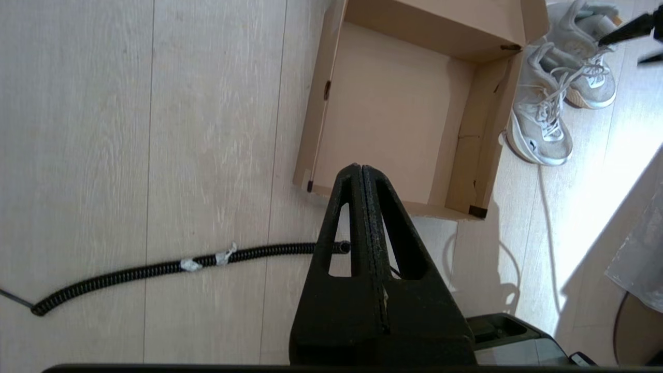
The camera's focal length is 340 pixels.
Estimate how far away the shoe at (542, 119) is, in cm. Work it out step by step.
Real size ≈ 24.2 cm
Endpoints: (536, 163), (553, 44)
Apparent size = √((553 - 536)² + (163 - 44)²) = 120 px
Depth = focal length · real size / apparent size = 340 · 24.2 / 120 = 68.6 cm
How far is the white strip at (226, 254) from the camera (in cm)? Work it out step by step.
Real size ≈ 4.3 cm
Endpoints: (216, 262), (237, 247)
Apparent size = √((237 - 216)² + (262 - 247)²) = 26 px
Depth = focal length · real size / apparent size = 340 · 4.3 / 26 = 56.2 cm
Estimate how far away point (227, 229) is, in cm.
60.2
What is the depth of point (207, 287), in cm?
60.5
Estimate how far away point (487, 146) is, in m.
0.613
